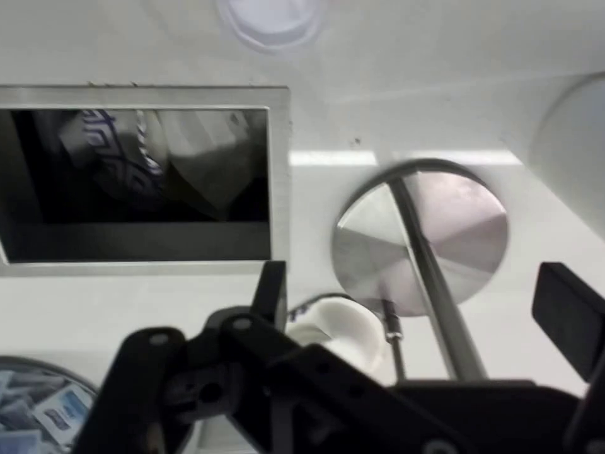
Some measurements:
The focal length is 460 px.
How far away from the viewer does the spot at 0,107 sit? ~382 millimetres
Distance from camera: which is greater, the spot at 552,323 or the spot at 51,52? the spot at 51,52
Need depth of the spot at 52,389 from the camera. ~509 millimetres
